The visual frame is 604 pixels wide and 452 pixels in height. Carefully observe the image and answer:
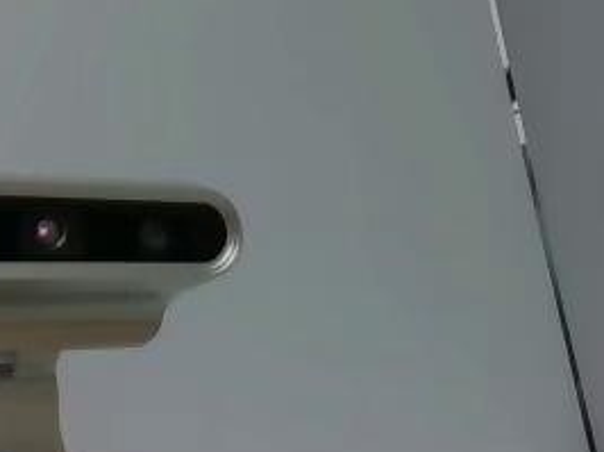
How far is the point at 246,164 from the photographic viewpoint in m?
0.878

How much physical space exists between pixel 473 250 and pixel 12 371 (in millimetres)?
617

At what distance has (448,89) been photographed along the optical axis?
0.924 m

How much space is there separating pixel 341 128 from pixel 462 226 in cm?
10.7

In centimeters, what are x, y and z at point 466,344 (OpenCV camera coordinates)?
(11.0, 7.9, 92.2)

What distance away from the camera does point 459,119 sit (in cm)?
92.5

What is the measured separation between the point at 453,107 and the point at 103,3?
9.61 inches

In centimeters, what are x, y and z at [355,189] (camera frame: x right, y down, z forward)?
(3.5, -2.4, 90.0)

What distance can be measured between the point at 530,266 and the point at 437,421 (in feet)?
0.402

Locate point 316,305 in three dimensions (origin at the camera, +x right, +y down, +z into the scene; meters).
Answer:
(0.010, 0.051, 0.890)

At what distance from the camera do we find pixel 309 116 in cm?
89.2

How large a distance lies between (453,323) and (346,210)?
0.106m

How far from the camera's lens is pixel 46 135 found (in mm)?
839

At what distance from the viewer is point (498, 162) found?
93.3 centimetres

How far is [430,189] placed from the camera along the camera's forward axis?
91.7 cm

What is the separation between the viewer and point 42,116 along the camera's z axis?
838 millimetres

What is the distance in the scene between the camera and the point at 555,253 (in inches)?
36.75

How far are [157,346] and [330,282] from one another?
118 millimetres
